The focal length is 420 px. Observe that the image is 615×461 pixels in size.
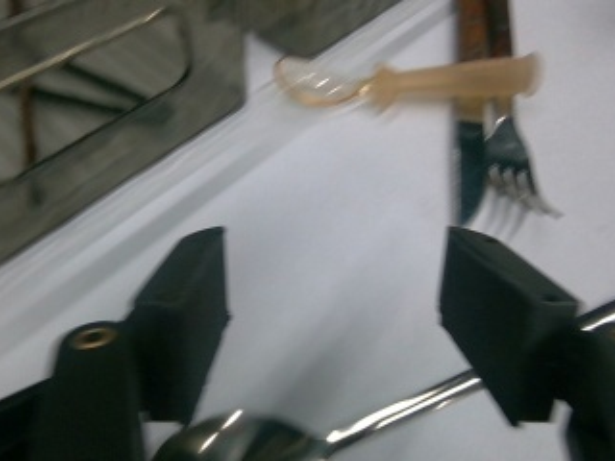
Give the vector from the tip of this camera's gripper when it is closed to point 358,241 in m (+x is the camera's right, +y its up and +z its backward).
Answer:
(0.013, 0.003, -0.055)

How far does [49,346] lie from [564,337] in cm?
14.8

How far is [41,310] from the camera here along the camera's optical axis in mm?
144

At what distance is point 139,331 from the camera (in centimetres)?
6.8

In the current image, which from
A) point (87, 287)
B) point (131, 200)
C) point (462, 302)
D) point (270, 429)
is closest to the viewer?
point (462, 302)

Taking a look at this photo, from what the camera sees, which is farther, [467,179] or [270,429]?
[467,179]

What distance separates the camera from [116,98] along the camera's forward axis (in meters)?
0.198

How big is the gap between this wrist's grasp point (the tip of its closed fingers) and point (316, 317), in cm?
4.4

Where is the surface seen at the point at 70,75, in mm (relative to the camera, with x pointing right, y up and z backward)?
(-119, 78, -205)

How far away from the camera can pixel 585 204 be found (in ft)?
0.616

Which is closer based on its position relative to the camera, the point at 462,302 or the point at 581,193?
the point at 462,302

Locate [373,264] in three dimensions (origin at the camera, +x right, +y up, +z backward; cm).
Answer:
(2.6, -1.3, -16.4)

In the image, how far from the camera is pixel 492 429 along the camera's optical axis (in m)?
0.135

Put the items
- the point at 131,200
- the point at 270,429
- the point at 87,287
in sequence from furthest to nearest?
the point at 131,200 > the point at 87,287 > the point at 270,429

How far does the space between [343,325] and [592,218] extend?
0.406ft

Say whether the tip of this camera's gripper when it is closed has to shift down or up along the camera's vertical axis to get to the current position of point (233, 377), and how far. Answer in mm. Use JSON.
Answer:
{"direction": "down", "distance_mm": 41}

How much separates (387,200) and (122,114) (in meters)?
0.111

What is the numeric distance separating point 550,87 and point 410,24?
0.088 metres

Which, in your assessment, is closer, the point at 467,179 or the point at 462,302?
the point at 462,302

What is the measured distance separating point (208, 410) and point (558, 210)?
0.542ft

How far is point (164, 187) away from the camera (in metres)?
0.176

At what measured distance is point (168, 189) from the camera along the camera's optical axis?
17.6 centimetres

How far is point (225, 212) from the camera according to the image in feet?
0.564

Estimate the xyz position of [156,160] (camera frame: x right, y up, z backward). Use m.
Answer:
(-0.066, 0.031, -0.180)

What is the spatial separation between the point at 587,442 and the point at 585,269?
130mm

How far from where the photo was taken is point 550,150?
205mm

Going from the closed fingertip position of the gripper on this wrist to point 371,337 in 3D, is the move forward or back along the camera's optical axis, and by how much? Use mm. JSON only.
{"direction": "forward", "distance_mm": 35}
